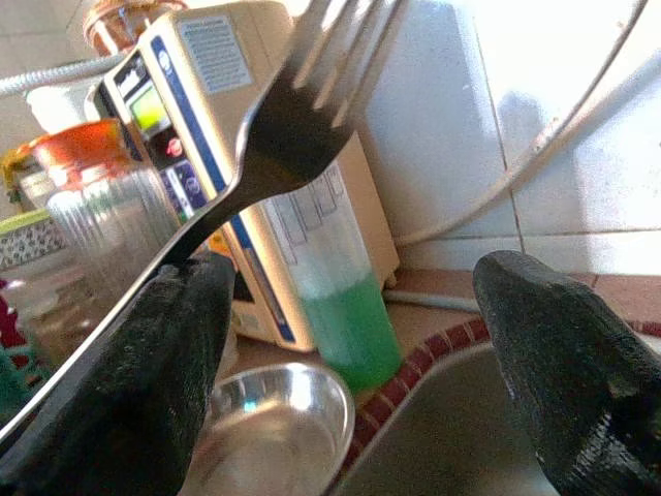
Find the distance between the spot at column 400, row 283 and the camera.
17.7in

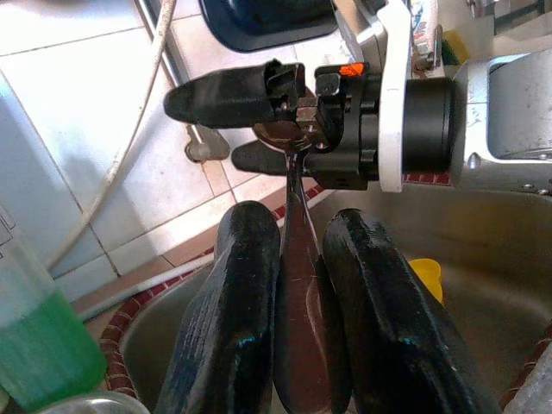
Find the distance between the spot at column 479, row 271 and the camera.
17.6in

